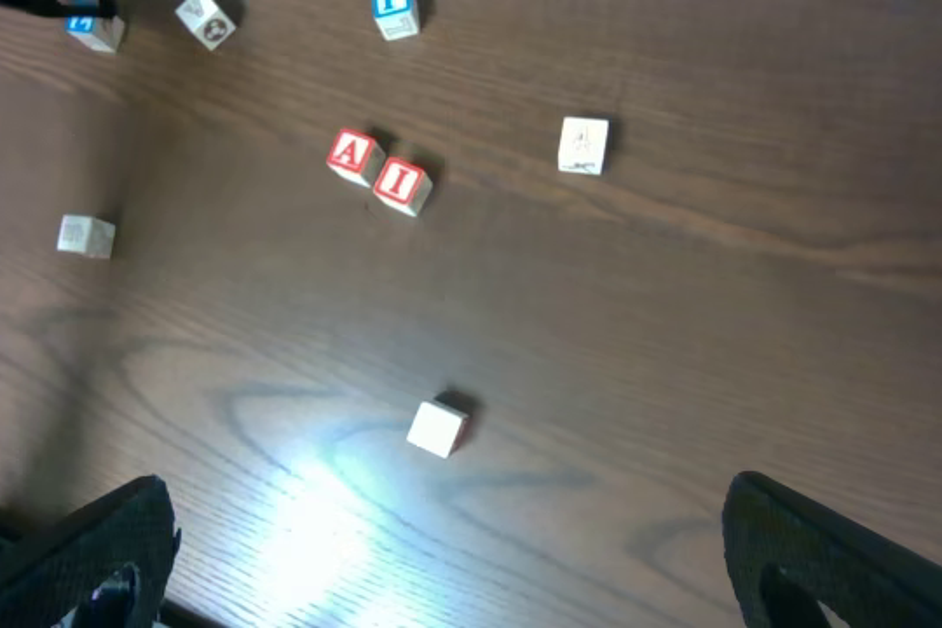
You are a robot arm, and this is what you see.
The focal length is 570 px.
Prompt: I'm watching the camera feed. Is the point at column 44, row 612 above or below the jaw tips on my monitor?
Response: below

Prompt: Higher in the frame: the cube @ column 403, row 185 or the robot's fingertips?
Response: the cube @ column 403, row 185

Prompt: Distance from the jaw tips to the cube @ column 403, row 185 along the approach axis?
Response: 34.1 centimetres

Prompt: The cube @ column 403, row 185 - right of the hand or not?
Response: no

